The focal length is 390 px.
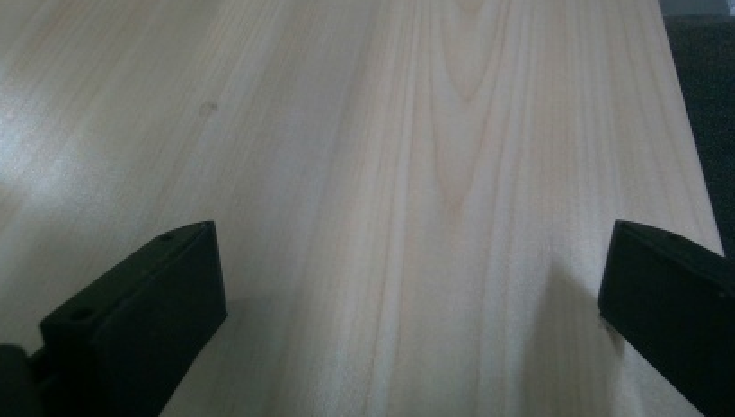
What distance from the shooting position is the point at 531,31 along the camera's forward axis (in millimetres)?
142

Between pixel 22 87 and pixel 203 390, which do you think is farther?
pixel 22 87

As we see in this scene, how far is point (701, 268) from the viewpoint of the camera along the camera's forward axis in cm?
6.4

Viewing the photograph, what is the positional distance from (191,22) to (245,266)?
10.0cm

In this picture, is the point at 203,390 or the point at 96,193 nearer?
the point at 203,390

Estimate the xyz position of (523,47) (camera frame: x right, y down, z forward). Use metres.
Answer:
(0.056, -0.057, 0.138)

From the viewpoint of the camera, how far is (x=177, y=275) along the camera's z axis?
0.07 meters

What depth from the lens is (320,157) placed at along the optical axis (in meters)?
0.12

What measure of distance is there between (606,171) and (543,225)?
0.093 ft

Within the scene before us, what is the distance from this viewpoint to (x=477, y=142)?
12.0cm

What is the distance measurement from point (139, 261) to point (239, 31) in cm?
10.6

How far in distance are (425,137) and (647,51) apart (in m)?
0.09

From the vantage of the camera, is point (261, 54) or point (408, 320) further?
point (261, 54)

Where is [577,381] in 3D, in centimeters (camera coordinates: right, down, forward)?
(4.9, 4.0, 8.9)

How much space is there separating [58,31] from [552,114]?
0.579 feet

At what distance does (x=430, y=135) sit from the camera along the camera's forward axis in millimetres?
121

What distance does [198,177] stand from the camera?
115 millimetres

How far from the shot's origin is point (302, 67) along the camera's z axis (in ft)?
0.44

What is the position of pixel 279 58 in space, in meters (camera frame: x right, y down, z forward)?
(-0.031, -0.052, 0.136)

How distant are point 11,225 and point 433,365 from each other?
0.12 meters

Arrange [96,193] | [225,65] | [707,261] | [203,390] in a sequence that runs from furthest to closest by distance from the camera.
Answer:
1. [225,65]
2. [96,193]
3. [203,390]
4. [707,261]

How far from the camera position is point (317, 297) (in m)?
0.10

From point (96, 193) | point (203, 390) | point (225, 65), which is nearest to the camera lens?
point (203, 390)
